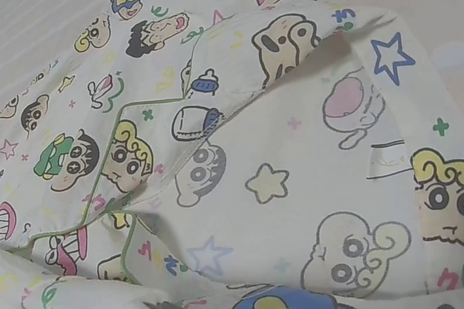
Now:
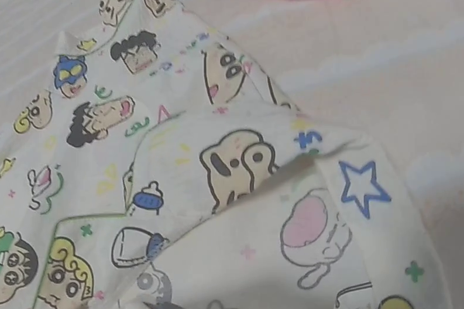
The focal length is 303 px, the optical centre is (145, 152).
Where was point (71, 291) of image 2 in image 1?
[131, 169]
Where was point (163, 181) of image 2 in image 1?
[218, 67]
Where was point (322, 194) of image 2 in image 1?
[358, 74]
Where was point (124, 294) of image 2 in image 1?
[181, 169]
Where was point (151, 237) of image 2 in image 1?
[208, 112]
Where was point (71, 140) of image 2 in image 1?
[129, 52]
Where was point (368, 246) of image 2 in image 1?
[399, 109]
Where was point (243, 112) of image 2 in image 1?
[288, 5]
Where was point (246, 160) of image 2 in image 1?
[292, 36]
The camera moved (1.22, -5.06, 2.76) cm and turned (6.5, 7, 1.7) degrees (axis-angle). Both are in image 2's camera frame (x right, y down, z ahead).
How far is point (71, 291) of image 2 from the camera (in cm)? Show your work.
Same point in image 1: (131, 169)
Lens distortion: too large to triangulate
Depth ≈ 17.6 cm
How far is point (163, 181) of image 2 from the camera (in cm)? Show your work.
Same point in image 1: (218, 67)
Lens distortion: small
Corrected for the turn = (218, 67) rotated by (-6.5, -7, -1.7) degrees = (177, 103)
Parallax in y = 103 - 181 = -78 px
Pixels from centre = 103 - 152 = -49 px
Depth = (focal length × move down - pixels from centre × move ahead) / parallax = (303 × (-5.06) - (-49) × 2.76) / (-78) = (-1533.18 - (-135.24)) / (-78) = -1397.94 / (-78) = 17.9 cm
